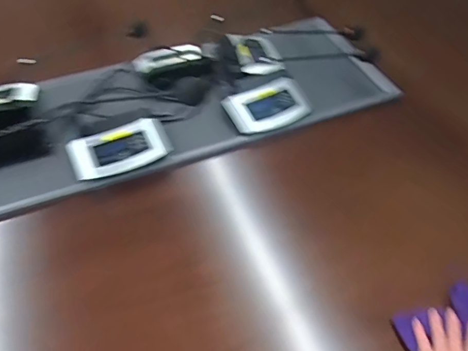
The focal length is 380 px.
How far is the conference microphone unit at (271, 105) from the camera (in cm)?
91.5
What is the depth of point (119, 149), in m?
0.805
